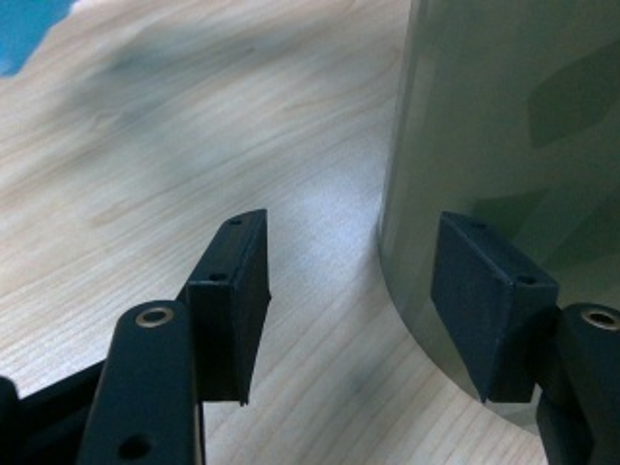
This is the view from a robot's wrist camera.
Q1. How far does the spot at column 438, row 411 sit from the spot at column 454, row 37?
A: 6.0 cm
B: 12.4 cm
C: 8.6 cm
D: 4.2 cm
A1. B

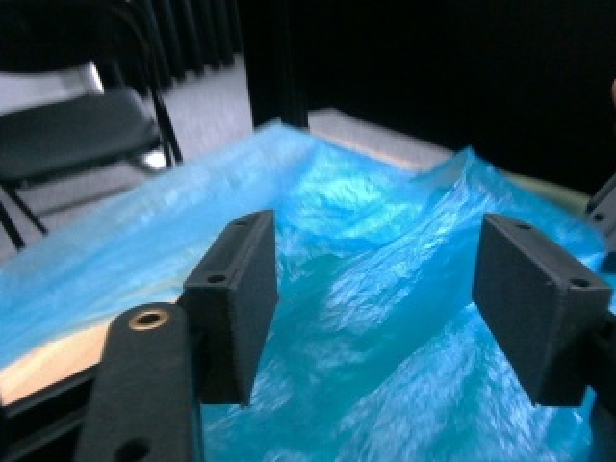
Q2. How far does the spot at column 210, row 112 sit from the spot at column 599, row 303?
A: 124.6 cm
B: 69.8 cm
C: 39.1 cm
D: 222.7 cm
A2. D

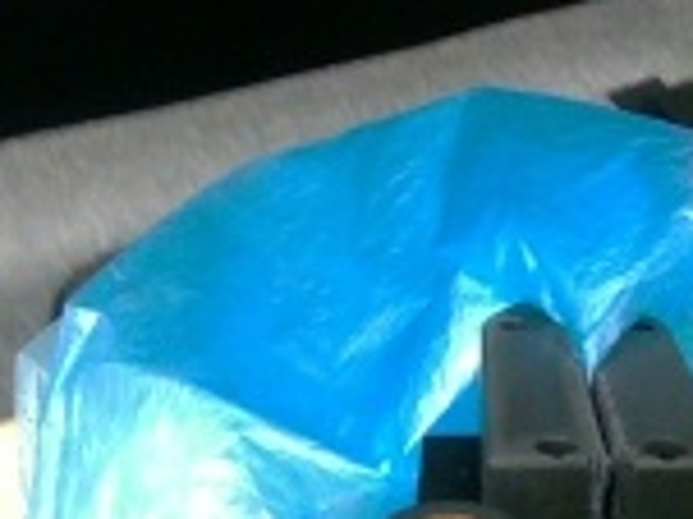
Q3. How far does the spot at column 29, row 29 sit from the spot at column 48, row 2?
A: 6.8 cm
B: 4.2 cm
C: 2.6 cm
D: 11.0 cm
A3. B

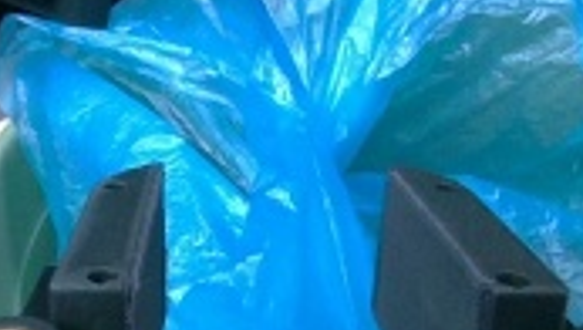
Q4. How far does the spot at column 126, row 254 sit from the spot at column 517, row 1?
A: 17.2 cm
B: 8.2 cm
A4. A

